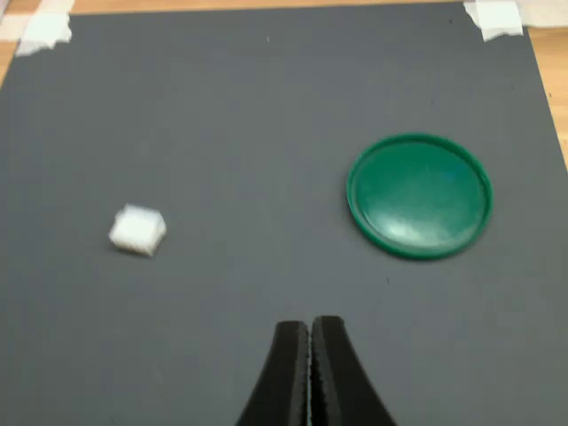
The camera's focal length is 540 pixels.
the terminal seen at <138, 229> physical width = 3cm
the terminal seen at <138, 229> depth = 32cm
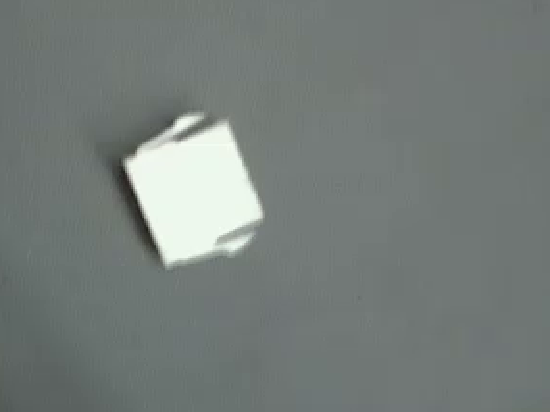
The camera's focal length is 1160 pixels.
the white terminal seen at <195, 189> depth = 25cm
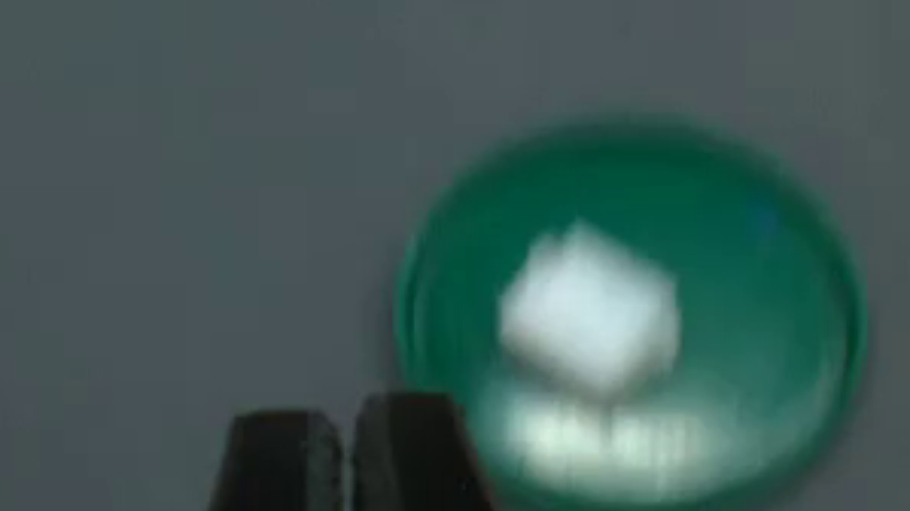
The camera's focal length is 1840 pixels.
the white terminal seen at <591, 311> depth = 34cm
